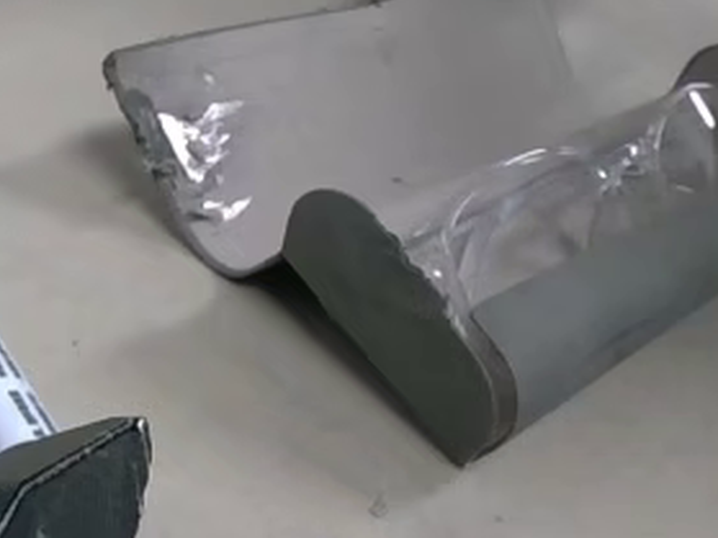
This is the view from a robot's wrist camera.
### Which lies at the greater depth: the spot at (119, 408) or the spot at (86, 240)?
The spot at (86, 240)

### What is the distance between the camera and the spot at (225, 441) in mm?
147 mm

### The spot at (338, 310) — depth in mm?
166 mm

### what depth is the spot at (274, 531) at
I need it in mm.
135 mm

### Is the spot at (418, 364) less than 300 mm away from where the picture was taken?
Yes

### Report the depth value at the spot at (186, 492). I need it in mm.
138 mm

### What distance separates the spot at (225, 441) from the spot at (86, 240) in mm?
50 mm

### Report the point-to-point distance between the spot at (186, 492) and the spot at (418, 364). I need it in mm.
40 mm

